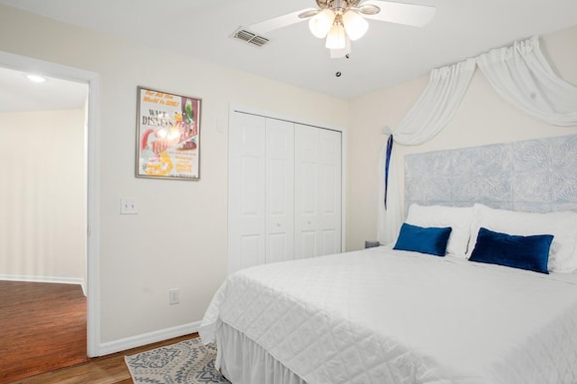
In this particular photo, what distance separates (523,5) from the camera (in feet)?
6.82

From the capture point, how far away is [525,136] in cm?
253

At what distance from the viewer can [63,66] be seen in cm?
233

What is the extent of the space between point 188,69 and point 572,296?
3.19 m

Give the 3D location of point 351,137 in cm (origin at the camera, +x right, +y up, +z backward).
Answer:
(84, 72, -408)

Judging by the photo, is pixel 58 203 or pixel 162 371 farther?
pixel 58 203

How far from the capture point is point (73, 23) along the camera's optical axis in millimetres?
2350

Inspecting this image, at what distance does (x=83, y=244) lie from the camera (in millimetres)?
4528

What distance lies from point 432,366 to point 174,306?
2365 mm

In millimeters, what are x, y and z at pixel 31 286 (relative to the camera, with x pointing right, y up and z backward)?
(-3572, -1319, -4345)

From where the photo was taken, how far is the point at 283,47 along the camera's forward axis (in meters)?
2.69

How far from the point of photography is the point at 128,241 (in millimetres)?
2544

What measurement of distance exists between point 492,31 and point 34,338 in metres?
4.56

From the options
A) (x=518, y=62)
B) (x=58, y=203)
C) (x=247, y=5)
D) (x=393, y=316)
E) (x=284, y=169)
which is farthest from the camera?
(x=58, y=203)

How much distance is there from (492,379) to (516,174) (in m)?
2.23

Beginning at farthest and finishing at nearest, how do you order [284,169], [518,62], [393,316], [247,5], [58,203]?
[58,203] → [284,169] → [518,62] → [247,5] → [393,316]

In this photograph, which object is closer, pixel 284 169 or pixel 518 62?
pixel 518 62

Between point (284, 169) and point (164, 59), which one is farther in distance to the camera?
point (284, 169)

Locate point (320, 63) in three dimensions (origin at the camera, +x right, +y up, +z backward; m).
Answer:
(0.31, 1.25, -3.00)

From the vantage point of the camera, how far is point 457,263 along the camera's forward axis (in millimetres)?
2264

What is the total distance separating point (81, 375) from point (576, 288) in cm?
312

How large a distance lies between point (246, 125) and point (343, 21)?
1.71 m

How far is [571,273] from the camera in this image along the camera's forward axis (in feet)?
6.44
